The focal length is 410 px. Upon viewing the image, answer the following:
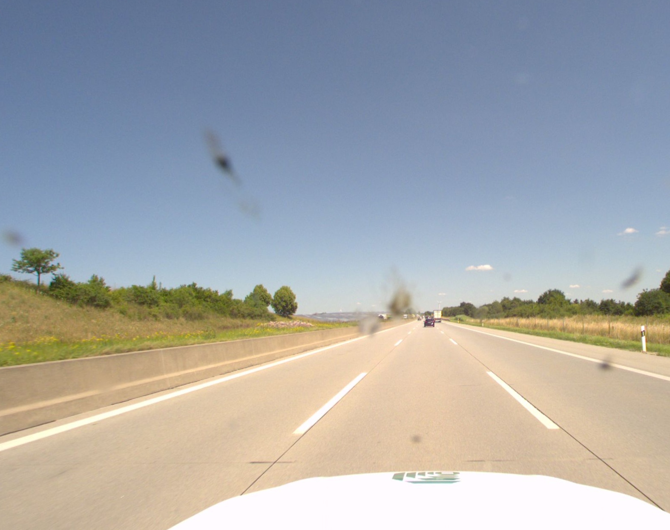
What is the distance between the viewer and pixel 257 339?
15.7m

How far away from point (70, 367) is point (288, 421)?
13.7 ft

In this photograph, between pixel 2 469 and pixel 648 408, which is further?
pixel 648 408

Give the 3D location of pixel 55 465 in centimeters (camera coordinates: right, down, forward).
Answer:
(-294, 217, 498)

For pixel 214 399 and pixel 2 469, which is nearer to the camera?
pixel 2 469

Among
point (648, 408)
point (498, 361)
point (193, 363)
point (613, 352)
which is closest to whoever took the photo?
point (648, 408)

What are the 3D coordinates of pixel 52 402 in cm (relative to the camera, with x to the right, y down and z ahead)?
(-439, 223, 751)

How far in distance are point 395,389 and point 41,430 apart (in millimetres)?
5731

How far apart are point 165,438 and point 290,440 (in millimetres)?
1691

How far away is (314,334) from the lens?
75.5 feet

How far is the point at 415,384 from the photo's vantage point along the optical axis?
9.09 meters

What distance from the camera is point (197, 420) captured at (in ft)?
22.0

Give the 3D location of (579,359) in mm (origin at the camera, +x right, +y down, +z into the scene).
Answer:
(8546, 3181, 12801)

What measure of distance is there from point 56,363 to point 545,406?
8.21 metres

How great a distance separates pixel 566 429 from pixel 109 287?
61.4 meters

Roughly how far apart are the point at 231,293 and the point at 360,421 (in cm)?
8202

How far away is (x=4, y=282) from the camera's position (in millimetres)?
49447

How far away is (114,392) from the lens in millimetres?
8701

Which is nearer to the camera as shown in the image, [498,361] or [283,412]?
[283,412]

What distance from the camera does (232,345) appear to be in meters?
13.8

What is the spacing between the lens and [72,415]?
774 centimetres

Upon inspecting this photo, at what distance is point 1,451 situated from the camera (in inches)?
225

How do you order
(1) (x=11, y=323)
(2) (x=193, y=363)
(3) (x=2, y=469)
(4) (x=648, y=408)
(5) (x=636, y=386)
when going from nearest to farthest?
(3) (x=2, y=469)
(4) (x=648, y=408)
(5) (x=636, y=386)
(2) (x=193, y=363)
(1) (x=11, y=323)
